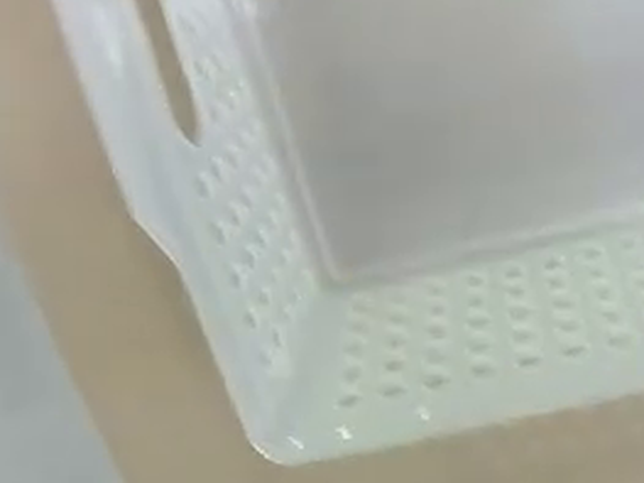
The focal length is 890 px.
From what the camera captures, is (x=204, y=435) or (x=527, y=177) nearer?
(x=527, y=177)

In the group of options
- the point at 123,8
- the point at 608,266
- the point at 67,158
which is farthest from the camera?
the point at 67,158

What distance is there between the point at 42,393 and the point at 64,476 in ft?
0.481

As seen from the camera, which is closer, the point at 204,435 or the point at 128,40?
the point at 128,40

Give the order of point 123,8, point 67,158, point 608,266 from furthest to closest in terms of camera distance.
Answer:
point 67,158, point 608,266, point 123,8

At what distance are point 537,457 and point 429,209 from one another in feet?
0.327

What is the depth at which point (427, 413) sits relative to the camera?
21.3 cm

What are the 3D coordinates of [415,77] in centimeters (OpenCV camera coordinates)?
(2.7, -4.8, 25.5)

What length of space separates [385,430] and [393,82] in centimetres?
10.3

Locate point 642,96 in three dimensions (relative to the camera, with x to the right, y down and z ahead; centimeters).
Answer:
(9.4, -4.3, 24.8)

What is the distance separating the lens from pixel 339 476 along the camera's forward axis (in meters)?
0.312

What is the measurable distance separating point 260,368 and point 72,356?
112mm

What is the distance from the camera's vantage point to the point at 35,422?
4.065ft

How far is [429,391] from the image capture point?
21.9 centimetres

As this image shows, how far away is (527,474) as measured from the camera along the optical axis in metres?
0.302

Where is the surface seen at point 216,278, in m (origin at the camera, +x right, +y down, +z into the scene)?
(-0.025, 0.009, 0.212)

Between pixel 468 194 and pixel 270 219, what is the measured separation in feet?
0.202

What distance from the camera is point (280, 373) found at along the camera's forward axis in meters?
0.232

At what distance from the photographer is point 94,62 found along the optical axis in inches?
7.41

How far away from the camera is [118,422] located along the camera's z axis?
12.43 inches

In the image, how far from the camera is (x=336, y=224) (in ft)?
0.904

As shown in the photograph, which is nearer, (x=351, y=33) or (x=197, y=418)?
(x=351, y=33)

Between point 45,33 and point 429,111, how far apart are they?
0.398 ft
